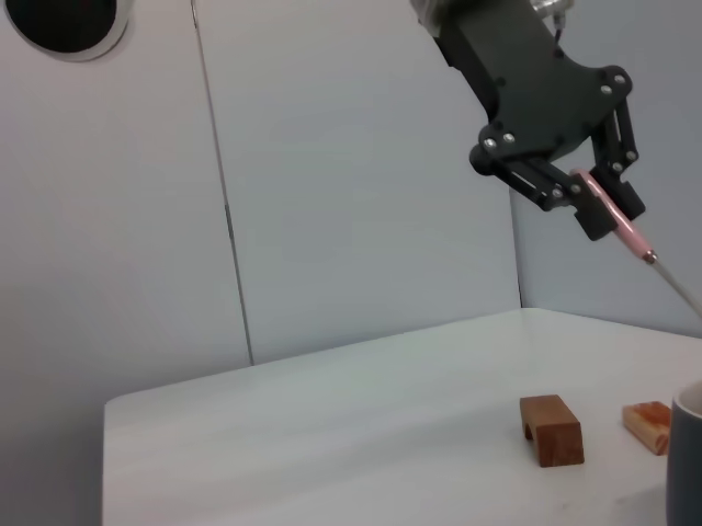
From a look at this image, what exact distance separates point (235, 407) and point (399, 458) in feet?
0.783

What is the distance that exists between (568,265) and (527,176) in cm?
55.7

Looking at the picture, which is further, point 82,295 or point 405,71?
point 405,71

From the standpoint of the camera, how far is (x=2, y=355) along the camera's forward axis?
769 mm

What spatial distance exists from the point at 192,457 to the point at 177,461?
13 millimetres

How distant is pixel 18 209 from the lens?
76.7cm

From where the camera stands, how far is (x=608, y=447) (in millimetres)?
467

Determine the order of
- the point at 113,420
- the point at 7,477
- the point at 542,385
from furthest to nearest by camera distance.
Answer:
the point at 7,477
the point at 113,420
the point at 542,385

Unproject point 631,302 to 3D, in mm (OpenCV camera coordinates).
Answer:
(322, 45, 790)

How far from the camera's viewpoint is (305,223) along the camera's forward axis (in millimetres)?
867

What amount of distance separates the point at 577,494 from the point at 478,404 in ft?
0.602

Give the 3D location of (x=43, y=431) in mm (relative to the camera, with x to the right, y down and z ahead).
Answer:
(-369, 196, 786)

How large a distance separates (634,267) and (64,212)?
0.665 m

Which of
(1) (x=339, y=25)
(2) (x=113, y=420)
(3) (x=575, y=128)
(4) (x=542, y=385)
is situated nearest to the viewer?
(3) (x=575, y=128)

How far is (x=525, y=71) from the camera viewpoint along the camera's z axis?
357mm

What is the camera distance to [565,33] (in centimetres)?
81.0

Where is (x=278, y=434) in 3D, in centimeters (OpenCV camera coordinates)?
(-7.0, 14.7, 57.6)

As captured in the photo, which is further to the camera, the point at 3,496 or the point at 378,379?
the point at 3,496

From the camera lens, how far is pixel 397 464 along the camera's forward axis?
48.3cm

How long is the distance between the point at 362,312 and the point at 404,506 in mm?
487

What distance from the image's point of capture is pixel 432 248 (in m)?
0.923

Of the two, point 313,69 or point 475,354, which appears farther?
point 313,69

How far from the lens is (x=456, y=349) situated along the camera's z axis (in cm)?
79.0
